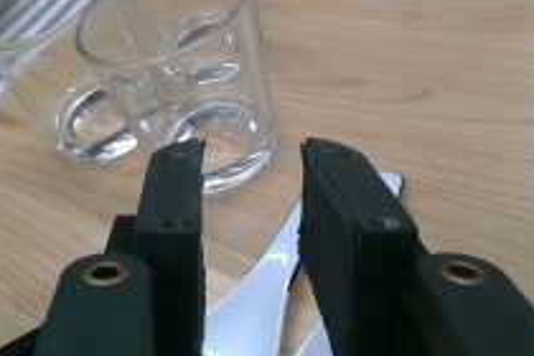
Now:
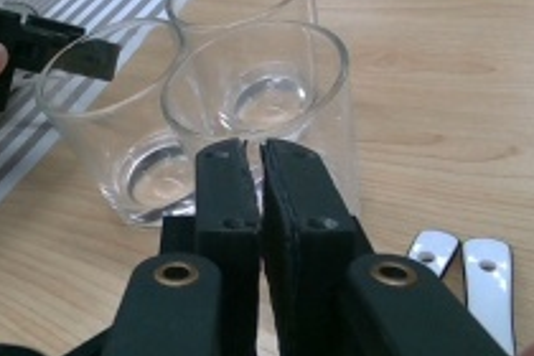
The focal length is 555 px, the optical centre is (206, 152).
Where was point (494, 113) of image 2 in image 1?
[416, 58]
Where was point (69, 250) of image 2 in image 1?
[11, 181]
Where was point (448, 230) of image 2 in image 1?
hidden
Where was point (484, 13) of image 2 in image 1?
out of view
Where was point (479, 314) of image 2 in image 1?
hidden
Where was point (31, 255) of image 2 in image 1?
out of view
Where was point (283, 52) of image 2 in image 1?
out of view
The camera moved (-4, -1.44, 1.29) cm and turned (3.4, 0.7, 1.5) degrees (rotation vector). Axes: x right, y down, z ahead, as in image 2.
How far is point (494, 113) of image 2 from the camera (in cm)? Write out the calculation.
In image 1: (416, 58)
Lens distortion: small
Without the rotation = (416, 58) rotated by (-3.4, -0.7, -1.5) degrees = (404, 87)
Parallax in x = 404 - 494 = -90 px
Pixels from centre = 404 - 206 = 198 px
Depth = (focal length * move right - pixels from centre * move ahead) / parallax = (555 * (-4) - 198 * 1.29) / (-90) = (-2220 - 255.42) / (-90) = -2475.42 / (-90) = 27.5 cm
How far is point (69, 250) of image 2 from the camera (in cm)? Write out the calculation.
In image 1: (11, 181)
Lens distortion: small
Without the rotation = (11, 181) rotated by (-3.4, -0.7, -1.5) degrees = (4, 220)
Parallax in x = 4 - 69 = -65 px
Pixels from centre = 4 - 206 = -202 px
Depth = (focal length * move right - pixels from centre * move ahead) / parallax = (555 * (-4) - (-202) * 1.29) / (-65) = (-2220 - (-260.58)) / (-65) = -1959.42 / (-65) = 30.1 cm
